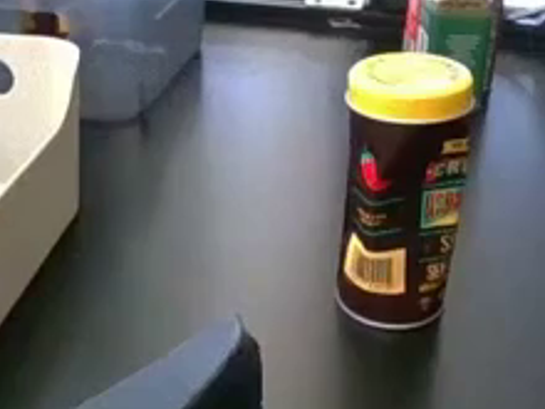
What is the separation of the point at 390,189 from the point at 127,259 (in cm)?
16.0

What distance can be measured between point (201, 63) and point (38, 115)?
0.23m

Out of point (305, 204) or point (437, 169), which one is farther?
point (305, 204)

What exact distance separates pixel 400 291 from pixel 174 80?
1.042 feet

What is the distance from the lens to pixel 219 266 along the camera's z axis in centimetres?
41.7

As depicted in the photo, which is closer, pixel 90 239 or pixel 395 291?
pixel 395 291

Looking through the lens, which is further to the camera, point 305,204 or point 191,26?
point 191,26

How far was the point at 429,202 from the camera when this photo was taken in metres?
0.33

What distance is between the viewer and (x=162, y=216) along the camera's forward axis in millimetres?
456

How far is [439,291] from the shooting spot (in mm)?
360

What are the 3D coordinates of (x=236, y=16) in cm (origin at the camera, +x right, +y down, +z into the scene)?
(-2.9, -16.7, 72.9)

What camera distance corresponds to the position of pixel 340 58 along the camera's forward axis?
66.0 centimetres

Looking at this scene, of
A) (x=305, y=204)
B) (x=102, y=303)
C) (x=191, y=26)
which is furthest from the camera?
(x=191, y=26)

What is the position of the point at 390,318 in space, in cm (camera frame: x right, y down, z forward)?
(5.4, 5.2, 35.9)

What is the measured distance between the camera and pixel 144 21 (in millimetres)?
523

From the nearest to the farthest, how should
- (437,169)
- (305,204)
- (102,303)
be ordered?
(437,169) → (102,303) → (305,204)

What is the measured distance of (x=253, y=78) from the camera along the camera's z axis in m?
0.62

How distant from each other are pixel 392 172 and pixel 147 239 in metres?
0.17

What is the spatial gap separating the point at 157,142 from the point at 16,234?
18.4 cm

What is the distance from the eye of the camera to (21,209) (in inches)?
13.99

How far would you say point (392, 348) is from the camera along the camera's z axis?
1.179ft

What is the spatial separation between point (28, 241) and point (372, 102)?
0.17 meters

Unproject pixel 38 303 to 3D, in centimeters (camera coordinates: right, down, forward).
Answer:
(-10.6, 4.6, 38.9)
